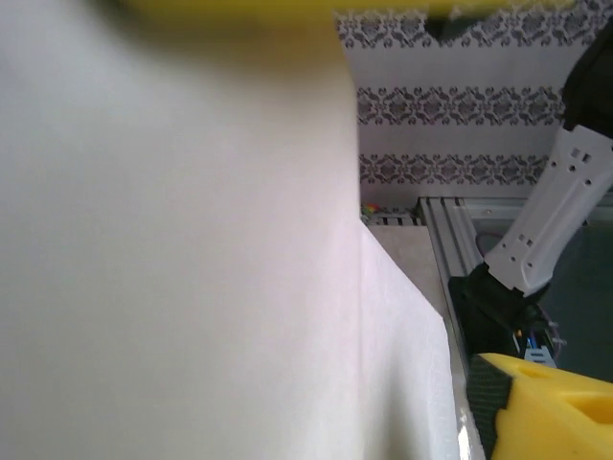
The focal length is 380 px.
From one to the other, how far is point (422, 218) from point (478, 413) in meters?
0.701

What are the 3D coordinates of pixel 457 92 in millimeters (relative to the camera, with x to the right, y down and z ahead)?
(264, -236, 629)

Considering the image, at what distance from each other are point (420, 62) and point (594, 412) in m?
0.626

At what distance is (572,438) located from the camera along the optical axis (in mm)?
60

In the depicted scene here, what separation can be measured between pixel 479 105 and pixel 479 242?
245 millimetres

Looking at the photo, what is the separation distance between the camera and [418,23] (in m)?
0.559

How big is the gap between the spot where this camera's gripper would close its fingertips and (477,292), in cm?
46.4

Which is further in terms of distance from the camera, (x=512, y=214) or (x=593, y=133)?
(x=512, y=214)

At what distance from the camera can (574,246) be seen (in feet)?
2.217

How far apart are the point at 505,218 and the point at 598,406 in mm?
751

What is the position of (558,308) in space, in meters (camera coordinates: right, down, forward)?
(0.409, 0.118, 0.590)

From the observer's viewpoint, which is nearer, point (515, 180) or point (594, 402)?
point (594, 402)

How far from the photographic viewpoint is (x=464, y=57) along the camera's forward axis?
1.937ft

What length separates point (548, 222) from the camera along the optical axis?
384 mm

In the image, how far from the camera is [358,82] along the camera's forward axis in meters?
0.630

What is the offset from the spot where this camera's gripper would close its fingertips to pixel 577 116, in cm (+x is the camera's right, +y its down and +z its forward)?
(24.7, -13.9, 23.9)

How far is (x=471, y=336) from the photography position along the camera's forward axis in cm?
54.6

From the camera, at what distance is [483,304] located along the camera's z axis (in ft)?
1.603

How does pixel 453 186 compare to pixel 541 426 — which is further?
pixel 453 186

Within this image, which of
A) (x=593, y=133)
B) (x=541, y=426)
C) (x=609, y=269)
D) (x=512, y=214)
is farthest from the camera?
(x=512, y=214)

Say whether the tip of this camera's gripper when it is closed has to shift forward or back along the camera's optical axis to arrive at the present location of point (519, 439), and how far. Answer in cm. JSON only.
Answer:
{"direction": "back", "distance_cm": 2.0}

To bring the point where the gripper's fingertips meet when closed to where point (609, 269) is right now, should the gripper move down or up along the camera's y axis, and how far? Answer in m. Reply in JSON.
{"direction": "down", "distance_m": 0.029}

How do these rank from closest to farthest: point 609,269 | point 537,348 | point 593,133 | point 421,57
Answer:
point 593,133, point 537,348, point 421,57, point 609,269

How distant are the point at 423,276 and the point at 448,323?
0.093 meters

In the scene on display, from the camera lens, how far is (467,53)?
58.6 centimetres

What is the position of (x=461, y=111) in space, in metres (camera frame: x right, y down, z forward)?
(0.280, -0.212, 0.652)
